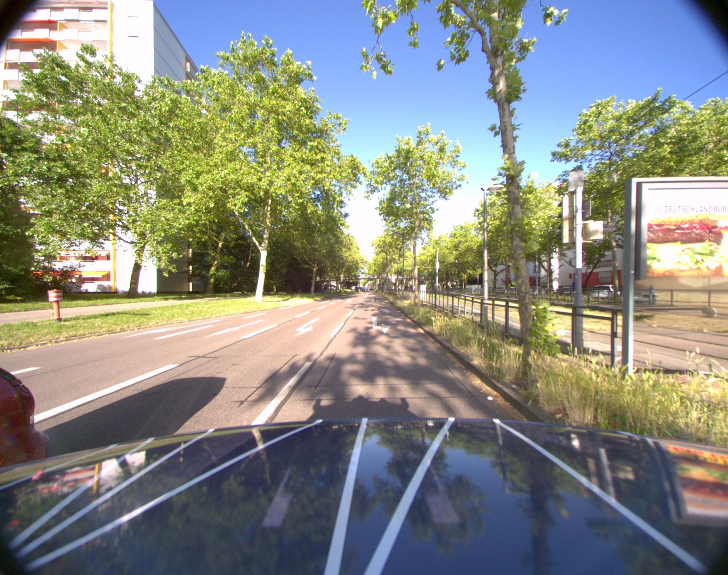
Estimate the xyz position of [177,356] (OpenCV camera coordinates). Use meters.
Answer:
(-5.04, 1.78, 6.85)

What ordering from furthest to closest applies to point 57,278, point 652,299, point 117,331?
point 57,278 → point 117,331 → point 652,299

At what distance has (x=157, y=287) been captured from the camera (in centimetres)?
3490

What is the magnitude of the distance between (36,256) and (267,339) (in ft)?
52.2

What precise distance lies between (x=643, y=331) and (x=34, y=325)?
17.2 meters

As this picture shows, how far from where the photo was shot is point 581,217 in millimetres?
5448

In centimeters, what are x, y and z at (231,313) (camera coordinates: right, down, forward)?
(-867, 149, 1660)

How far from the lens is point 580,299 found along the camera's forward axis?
545 centimetres

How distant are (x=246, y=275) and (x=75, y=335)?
32249mm

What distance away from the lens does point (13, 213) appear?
13.9 m

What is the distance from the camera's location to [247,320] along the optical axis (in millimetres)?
14478

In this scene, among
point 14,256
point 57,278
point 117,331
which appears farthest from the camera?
point 57,278

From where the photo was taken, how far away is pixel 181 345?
27.0 feet

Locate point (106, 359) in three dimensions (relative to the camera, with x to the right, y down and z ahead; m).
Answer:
(-6.65, 1.78, 6.55)

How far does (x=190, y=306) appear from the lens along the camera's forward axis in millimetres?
16930

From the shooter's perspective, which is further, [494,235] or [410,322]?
[494,235]

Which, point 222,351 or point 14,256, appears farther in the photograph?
point 14,256

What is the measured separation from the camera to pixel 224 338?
9394mm

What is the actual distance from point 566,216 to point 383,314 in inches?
420

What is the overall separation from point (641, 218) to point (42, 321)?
18.7m

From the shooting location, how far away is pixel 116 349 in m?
7.84

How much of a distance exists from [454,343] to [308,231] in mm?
22114
